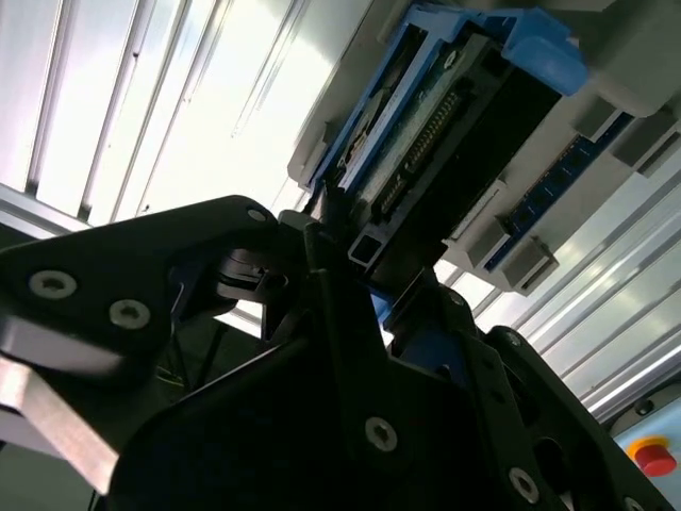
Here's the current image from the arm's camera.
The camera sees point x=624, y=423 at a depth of 40.2cm.
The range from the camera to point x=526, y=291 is 31.6cm.
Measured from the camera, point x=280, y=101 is 27.9cm away.
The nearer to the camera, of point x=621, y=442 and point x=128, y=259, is point x=128, y=259.
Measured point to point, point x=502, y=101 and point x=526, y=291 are 24.3cm apart.
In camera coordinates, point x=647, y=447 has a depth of 38.1cm.
